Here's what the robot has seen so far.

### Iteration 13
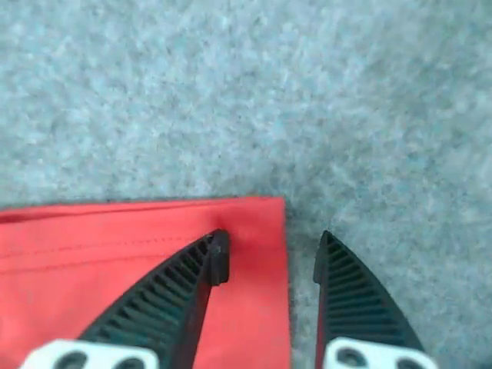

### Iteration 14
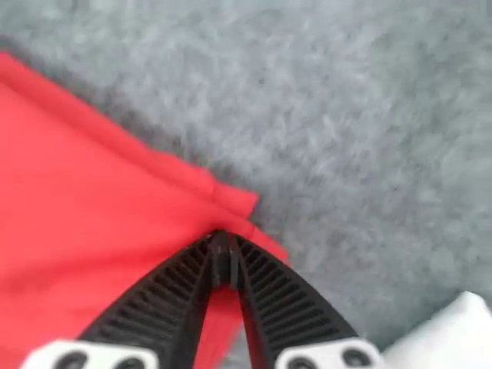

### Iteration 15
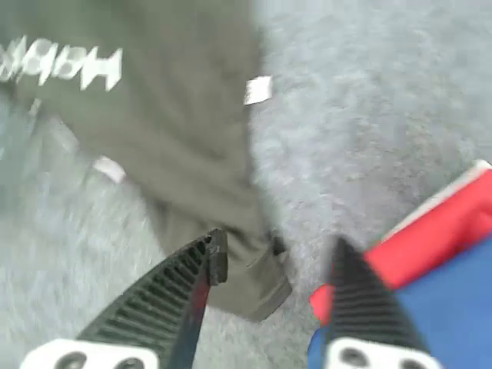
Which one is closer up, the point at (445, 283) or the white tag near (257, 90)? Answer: The point at (445, 283)
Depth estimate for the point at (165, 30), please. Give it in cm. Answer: ~23.1 cm
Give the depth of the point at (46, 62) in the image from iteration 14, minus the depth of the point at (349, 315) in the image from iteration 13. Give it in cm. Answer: 3.9 cm
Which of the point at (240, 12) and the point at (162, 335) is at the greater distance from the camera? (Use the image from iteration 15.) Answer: The point at (240, 12)
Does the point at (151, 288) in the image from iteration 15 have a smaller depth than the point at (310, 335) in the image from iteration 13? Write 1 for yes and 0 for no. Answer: 1
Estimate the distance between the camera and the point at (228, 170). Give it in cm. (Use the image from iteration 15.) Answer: ~25.3 cm
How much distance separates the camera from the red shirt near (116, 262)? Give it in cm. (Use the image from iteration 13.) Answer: ~13.4 cm
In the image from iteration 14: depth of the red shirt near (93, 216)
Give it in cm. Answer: ~13.0 cm
